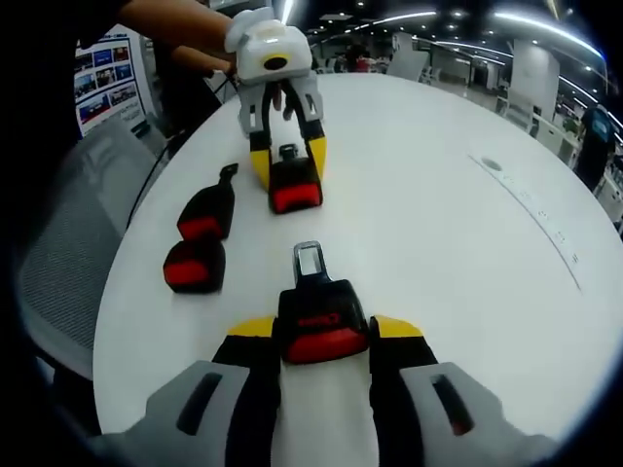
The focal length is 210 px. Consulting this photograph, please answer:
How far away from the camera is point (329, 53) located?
2927mm

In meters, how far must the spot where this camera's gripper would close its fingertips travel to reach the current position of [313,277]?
0.033

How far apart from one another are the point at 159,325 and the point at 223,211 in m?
0.135

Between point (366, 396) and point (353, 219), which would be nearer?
point (366, 396)

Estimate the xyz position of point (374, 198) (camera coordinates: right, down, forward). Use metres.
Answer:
(0.060, -0.033, 0.213)

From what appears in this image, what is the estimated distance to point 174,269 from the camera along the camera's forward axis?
0.139m

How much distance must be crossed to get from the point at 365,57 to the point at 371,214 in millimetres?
4118

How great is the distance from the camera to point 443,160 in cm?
25.8

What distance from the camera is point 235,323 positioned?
0.137 meters

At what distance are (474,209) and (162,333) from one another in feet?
1.139

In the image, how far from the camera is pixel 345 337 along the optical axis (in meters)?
0.100

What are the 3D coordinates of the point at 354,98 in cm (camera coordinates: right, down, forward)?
(11.7, -41.5, 54.9)

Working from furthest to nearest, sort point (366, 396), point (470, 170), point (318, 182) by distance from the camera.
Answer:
point (470, 170) > point (318, 182) > point (366, 396)

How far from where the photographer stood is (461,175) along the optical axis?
22.9 cm

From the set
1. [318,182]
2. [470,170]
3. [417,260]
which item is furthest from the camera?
[470,170]

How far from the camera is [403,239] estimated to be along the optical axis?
0.172 meters

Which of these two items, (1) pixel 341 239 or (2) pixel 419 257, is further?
(1) pixel 341 239

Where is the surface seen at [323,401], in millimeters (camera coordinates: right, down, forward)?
(4, 107, 95)

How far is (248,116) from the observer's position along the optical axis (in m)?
0.198

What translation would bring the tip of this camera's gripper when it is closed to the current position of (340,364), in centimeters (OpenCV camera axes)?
(1.0, 2.5, -1.4)

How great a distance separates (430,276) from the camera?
0.473 feet

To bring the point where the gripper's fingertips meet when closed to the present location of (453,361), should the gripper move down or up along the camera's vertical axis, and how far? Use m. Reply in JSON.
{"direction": "down", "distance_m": 0.029}

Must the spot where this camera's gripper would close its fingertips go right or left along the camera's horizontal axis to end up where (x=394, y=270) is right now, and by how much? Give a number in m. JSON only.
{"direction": "right", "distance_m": 0.057}

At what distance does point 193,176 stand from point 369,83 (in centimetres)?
92.4

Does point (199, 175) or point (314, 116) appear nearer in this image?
point (314, 116)

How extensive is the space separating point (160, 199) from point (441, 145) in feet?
1.661

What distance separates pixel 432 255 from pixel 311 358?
0.128 meters
